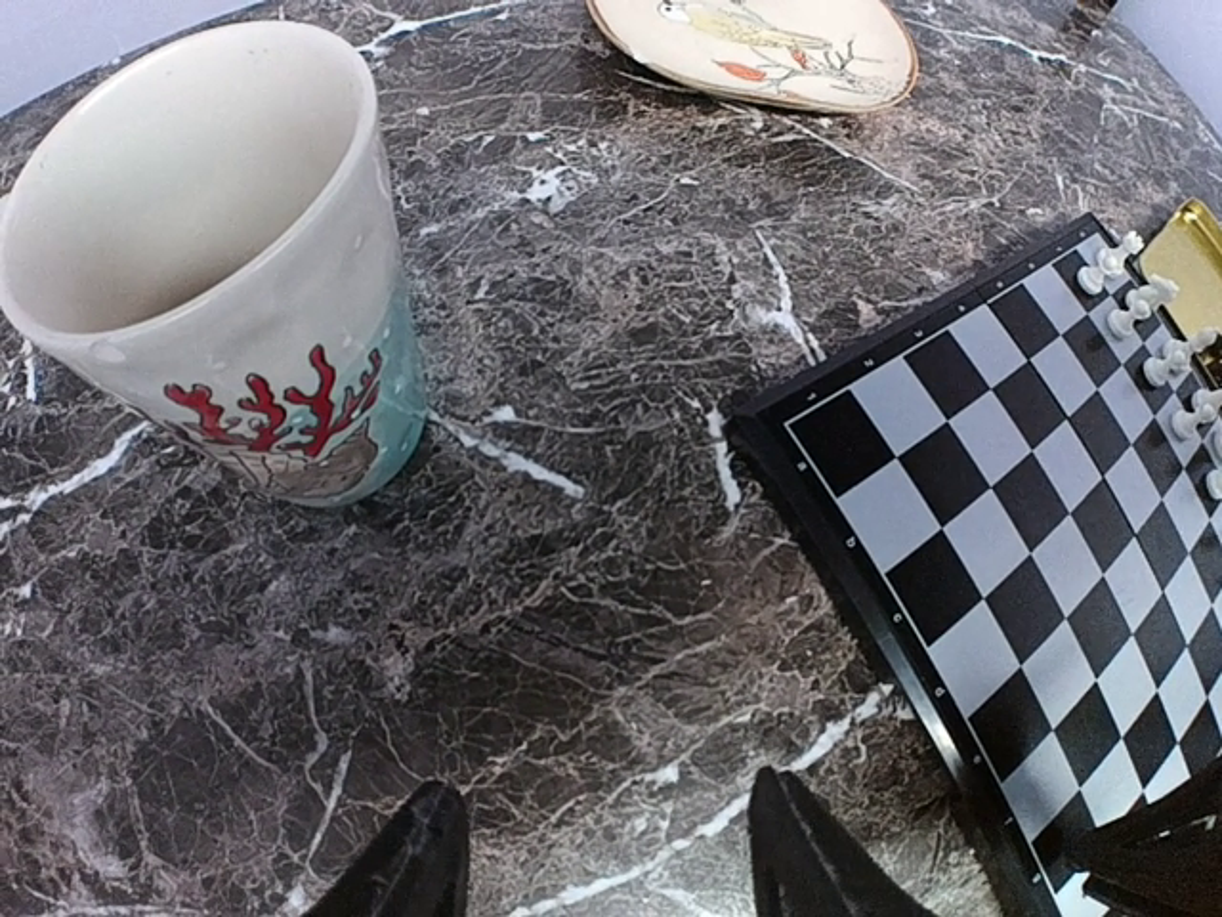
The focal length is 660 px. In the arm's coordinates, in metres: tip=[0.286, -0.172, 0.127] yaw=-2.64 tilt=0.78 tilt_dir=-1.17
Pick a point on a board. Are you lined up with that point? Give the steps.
Board: at (982, 469)
Where the gripper would land, going straight down: (572, 748)
Offset right in the image ~ 0.160 m
Offset up in the image ~ 0.092 m
Image right, in the arm's axes = (cos(yaw), sin(yaw)) = (cos(-2.64), sin(-2.64)) = (-0.877, -0.481)
Image up, in the arm's axes = (-sin(yaw), cos(yaw)) = (0.481, -0.877)
Move = offset right * image right + offset up * image up = 0.160 * (-0.877, -0.481) + 0.092 * (0.481, -0.877) = (-0.096, -0.158) m
Target = tip + move = (0.286, -0.172) + (-0.096, -0.158) = (0.190, -0.330) m
Distance to move = sqrt((-0.096)**2 + (-0.158)**2) = 0.185 m
Lined up (within 0.02 m)? 0.185 >= 0.02, so no
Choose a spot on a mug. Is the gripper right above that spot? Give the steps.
Mug: at (201, 237)
Where the gripper would land, going straight down: (572, 748)
Offset right in the image ~ -0.115 m
Offset up in the image ~ 0.138 m
Image right, in the arm's axes = (cos(yaw), sin(yaw)) = (cos(-2.64), sin(-2.64)) = (-0.877, -0.481)
Image up, in the arm's axes = (-sin(yaw), cos(yaw)) = (0.481, -0.877)
Move = offset right * image right + offset up * image up = -0.115 * (-0.877, -0.481) + 0.138 * (0.481, -0.877) = (0.167, -0.066) m
Target = tip + move = (0.286, -0.172) + (0.167, -0.066) = (0.453, -0.238) m
Distance to move = sqrt(0.167**2 + (-0.066)**2) = 0.180 m
Lined up (within 0.02 m)? 0.180 >= 0.02, so no
